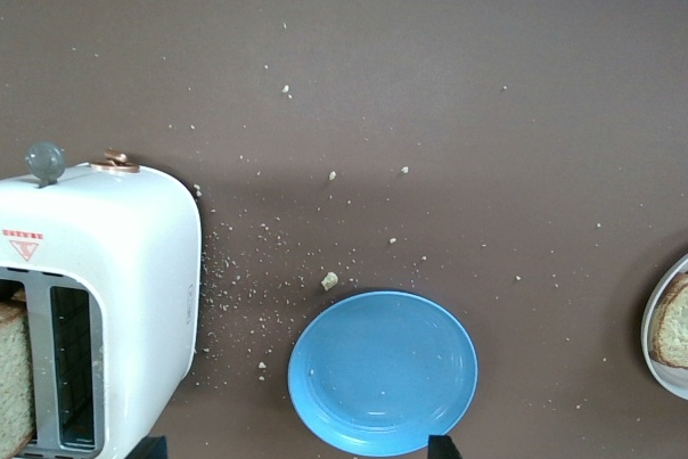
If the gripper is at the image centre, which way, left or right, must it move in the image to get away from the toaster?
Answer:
right
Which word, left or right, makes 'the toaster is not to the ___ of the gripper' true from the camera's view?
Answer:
right
